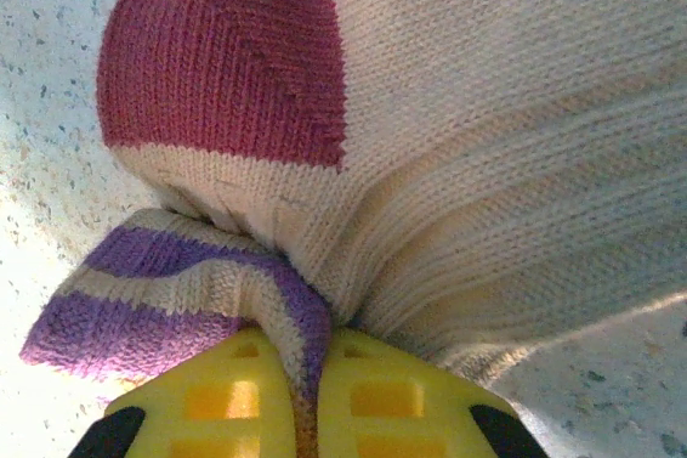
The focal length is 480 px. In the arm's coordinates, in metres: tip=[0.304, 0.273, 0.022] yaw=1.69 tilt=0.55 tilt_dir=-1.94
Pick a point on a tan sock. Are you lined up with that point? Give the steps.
Tan sock: at (493, 123)
Going straight down, the gripper lands at: (338, 319)
Gap right in the picture ≈ 0.031 m
Gap up in the picture ≈ 0.046 m
Picture right, in the arm's axes = (cos(yaw), sin(yaw)) = (cos(1.69), sin(1.69)) = (-0.119, 0.993)
Picture up, in the arm's axes = (-sin(yaw), cos(yaw)) = (-0.993, -0.119)
Move = gap right * picture right + gap up * picture up = 0.031 * (-0.119, 0.993) + 0.046 * (-0.993, -0.119) = (-0.049, 0.025) m
New position = tip + move = (0.304, 0.273) + (-0.049, 0.025) = (0.255, 0.298) m
Length of the move = sqrt((-0.049)^2 + 0.025^2) = 0.055 m
Lined up (within 0.02 m)? 0.055 >= 0.02, so no
